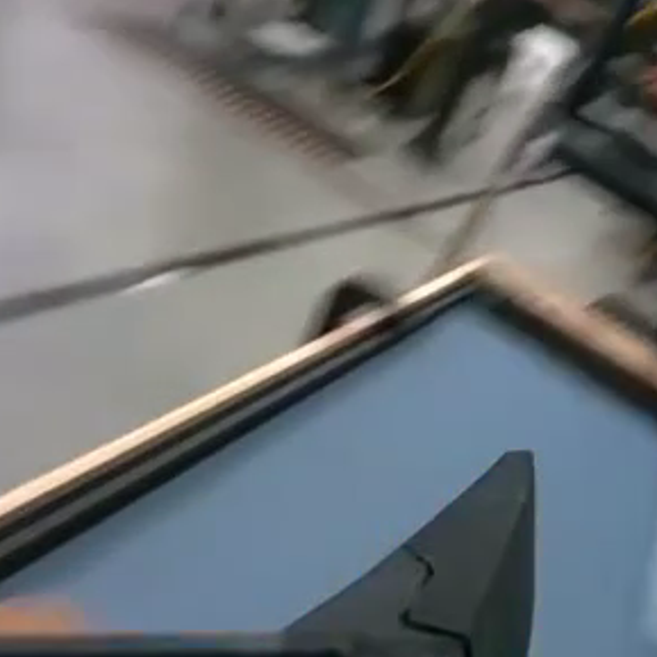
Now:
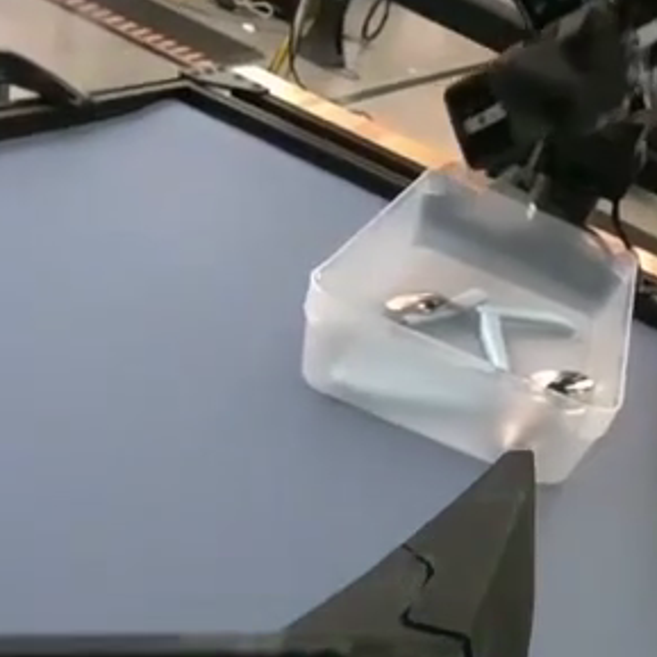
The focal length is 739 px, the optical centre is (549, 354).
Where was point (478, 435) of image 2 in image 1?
out of view
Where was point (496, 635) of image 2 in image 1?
on the gripper
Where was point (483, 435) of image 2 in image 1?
out of view
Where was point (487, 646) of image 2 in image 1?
on the gripper
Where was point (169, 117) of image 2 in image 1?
[461, 323]
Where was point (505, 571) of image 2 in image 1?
on the gripper
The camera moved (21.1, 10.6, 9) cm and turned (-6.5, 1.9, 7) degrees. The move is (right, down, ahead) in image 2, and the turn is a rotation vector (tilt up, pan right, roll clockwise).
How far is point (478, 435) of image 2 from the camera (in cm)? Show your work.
In image 1: out of view, so can't triangulate
Depth by eye ≈ 41.7 cm
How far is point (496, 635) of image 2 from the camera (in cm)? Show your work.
In image 1: it moves with the camera, so can't triangulate
Depth by eye ≈ 7.0 cm
